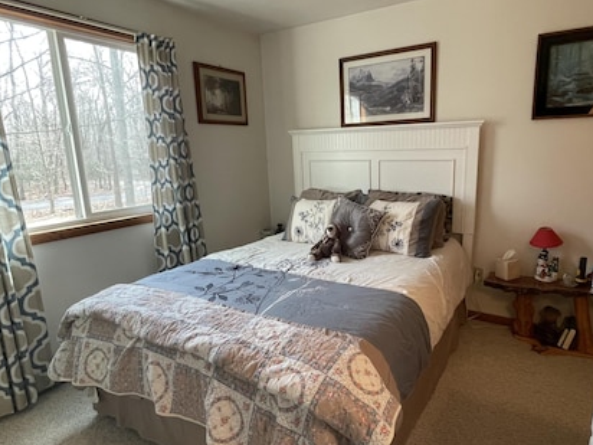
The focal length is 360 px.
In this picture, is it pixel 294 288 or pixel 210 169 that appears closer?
pixel 294 288

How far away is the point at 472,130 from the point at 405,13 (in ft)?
3.36

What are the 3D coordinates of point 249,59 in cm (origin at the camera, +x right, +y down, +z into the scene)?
(-40, -149, 344)

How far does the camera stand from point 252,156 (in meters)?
3.55

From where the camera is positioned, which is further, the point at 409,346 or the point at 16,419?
the point at 16,419

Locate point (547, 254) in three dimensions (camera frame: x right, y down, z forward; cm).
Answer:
(172, 22, 230)

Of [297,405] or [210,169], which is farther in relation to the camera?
[210,169]

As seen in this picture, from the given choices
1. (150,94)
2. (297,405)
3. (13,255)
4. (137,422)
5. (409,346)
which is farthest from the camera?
(150,94)

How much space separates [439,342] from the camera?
1.95 meters

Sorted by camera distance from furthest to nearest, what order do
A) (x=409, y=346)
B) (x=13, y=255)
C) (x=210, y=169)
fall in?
(x=210, y=169), (x=13, y=255), (x=409, y=346)

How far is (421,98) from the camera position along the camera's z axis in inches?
107

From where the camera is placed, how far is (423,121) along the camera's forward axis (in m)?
2.73

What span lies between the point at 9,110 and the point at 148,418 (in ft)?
6.01

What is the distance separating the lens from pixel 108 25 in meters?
2.50

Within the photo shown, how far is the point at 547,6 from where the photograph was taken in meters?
2.16

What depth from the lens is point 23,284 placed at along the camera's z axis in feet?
7.04

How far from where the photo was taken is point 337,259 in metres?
2.20

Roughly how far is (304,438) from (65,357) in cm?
131

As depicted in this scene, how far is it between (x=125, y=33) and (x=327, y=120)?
160 cm

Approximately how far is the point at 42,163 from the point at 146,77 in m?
0.85

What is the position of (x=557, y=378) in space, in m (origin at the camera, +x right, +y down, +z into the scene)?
(1.55, 0.92, 1.98)

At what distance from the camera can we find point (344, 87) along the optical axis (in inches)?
121

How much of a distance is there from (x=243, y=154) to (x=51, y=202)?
1.54 meters
